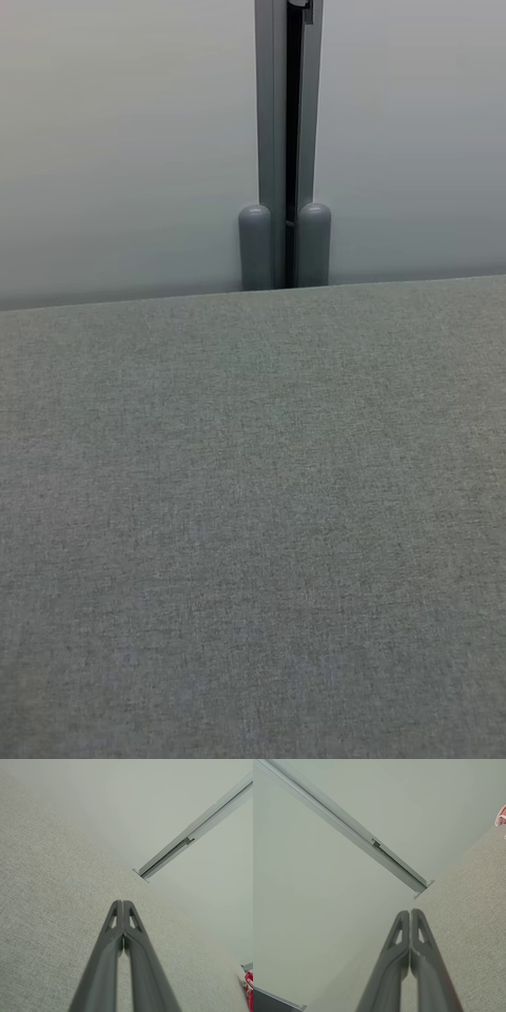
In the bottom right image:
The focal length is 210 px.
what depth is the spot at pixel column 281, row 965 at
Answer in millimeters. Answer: 1073 mm
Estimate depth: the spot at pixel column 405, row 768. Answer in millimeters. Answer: 642 mm
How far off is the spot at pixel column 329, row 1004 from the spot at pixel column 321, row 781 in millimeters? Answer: 644 mm
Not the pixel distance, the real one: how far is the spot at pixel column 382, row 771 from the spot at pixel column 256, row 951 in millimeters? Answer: 978 mm
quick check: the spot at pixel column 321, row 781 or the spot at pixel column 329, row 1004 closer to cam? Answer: the spot at pixel column 329, row 1004
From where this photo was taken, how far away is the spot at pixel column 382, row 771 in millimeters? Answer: 655 mm
